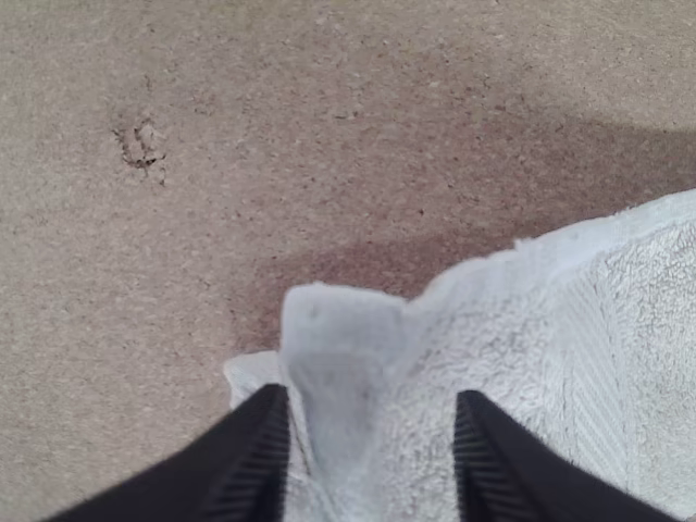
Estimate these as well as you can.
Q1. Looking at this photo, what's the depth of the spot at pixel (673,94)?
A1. Roughly 15.4 cm.

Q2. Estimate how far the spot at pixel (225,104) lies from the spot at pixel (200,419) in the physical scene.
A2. Straight line: 8.1 cm.

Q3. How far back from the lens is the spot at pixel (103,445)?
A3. It's 14.5 cm away.

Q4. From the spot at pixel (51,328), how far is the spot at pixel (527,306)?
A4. About 12.4 cm apart.

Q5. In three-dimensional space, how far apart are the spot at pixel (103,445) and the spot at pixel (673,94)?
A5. Straight line: 19.6 cm.

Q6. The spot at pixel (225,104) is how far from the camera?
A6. Looks like 14.1 cm.

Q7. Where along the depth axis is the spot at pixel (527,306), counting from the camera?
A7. It's about 13.7 cm away.

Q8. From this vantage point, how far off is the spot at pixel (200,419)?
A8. It's about 14.8 cm away.

